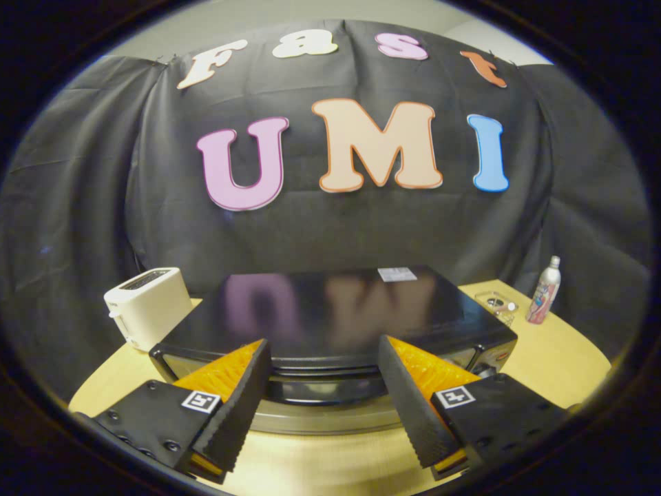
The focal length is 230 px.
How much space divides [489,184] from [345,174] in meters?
0.472

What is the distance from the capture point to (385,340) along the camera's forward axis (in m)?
0.134

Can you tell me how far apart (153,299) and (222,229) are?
344mm

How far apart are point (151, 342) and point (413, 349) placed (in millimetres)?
467

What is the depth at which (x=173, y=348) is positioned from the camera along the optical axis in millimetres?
132

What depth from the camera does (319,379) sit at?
128mm

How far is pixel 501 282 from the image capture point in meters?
0.631

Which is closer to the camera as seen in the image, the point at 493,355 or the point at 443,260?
the point at 493,355

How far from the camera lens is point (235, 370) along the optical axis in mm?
93

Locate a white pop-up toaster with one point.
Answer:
(147, 303)

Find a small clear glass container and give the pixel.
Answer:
[498,304]

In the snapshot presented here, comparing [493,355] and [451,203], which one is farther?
[451,203]

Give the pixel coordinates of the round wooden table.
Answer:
(557, 366)

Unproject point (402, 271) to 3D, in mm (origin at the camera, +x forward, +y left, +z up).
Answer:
(300, -100, -37)

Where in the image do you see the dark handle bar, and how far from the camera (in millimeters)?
[323, 390], 120 millimeters

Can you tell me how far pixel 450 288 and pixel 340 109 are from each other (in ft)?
1.892

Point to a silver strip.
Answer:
[323,421]

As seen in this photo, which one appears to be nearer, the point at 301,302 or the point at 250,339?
the point at 250,339

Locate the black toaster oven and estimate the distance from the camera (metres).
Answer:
(330, 310), 0.207 metres

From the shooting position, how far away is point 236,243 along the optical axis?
0.640 meters

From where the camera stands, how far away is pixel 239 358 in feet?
0.355

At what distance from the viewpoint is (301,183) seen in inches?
23.02

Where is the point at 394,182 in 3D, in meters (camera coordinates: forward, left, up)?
(0.577, -0.173, 0.205)
